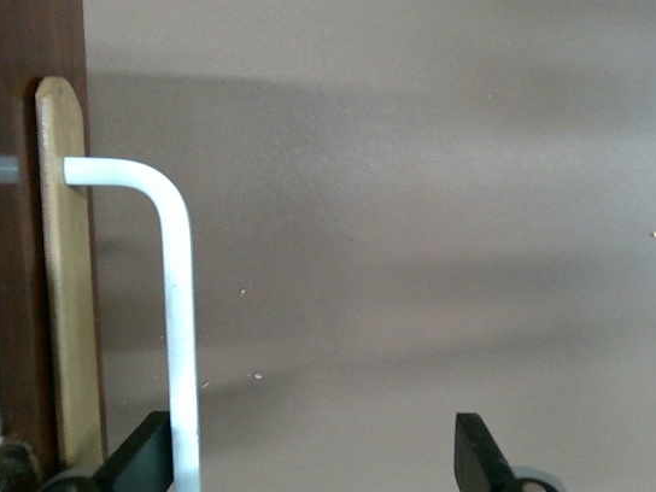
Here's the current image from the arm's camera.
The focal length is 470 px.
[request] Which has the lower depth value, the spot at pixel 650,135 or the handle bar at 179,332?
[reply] The handle bar at 179,332.
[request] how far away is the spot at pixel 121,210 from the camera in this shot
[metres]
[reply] 0.282 metres.
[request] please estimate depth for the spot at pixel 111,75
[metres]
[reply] 0.277 metres.
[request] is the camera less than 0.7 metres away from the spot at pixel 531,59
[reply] Yes.
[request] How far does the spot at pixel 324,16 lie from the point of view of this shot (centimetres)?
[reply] 30.0 centimetres.
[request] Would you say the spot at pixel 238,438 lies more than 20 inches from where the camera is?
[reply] No.
